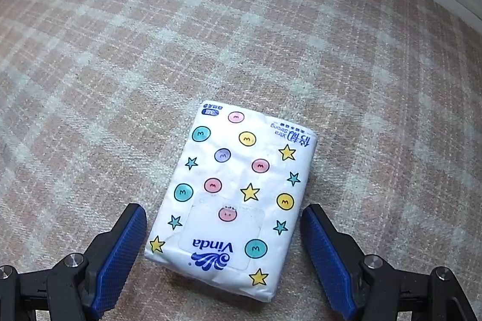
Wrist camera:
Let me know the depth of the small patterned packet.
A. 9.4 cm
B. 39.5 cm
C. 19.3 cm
A

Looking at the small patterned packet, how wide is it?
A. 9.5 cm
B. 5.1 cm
B

